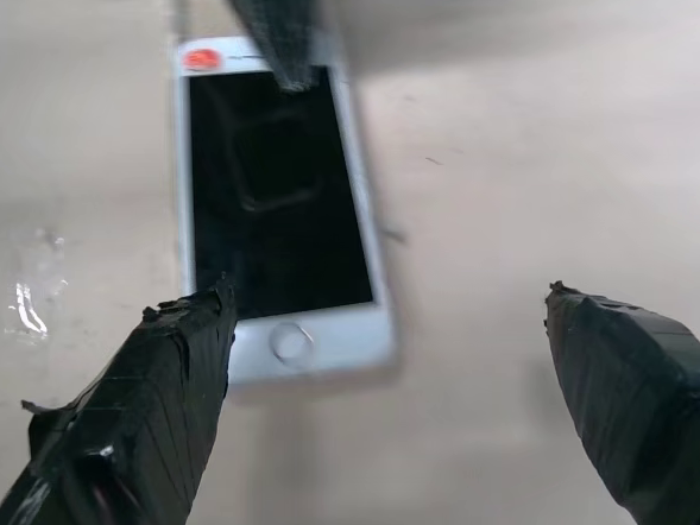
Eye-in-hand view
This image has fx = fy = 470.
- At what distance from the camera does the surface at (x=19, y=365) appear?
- approx. 0.132 metres
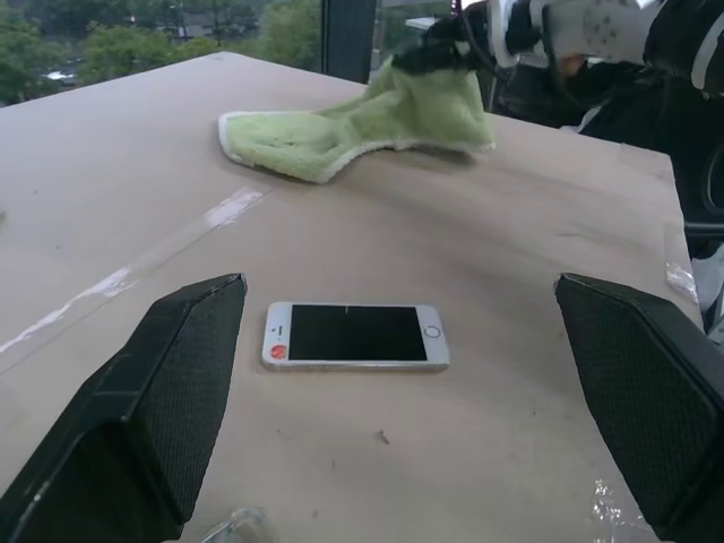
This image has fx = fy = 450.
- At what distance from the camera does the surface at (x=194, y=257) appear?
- approx. 0.339 metres
